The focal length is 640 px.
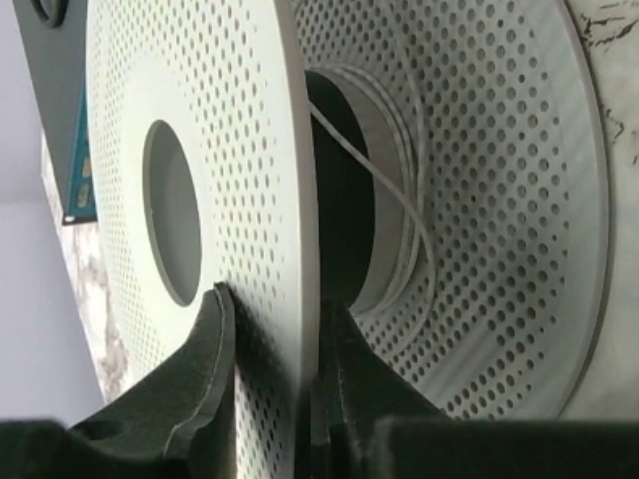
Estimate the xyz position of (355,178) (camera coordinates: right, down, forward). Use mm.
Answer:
(10, -18, 187)

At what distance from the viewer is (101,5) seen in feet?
0.674

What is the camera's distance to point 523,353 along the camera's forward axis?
16.2 centimetres

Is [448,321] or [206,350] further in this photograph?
[448,321]

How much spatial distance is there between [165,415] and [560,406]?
0.110 m

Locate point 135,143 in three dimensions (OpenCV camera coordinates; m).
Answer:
(-0.058, -0.030, 0.200)

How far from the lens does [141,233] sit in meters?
0.213

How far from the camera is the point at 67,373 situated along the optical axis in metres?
0.740

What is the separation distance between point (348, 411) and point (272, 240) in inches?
1.77

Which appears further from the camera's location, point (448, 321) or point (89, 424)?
point (448, 321)

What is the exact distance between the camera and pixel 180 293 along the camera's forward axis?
0.643ft

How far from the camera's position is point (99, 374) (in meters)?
0.723

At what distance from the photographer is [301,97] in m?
0.106

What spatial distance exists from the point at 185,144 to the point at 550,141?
8.8cm

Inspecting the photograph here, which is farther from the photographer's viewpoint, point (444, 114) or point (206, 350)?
point (444, 114)

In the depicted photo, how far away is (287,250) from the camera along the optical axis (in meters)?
0.113

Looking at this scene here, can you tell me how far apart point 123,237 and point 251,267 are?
118mm
